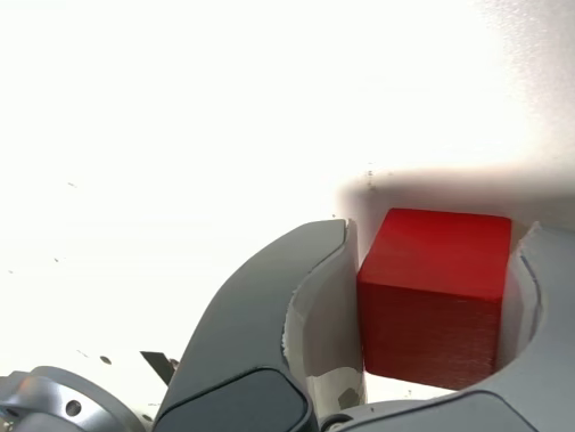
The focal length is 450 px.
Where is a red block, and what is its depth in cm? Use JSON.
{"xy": [434, 266], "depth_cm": 11.9}
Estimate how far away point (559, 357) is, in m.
0.07
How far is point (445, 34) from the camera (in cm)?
11.5
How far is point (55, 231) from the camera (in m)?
0.23
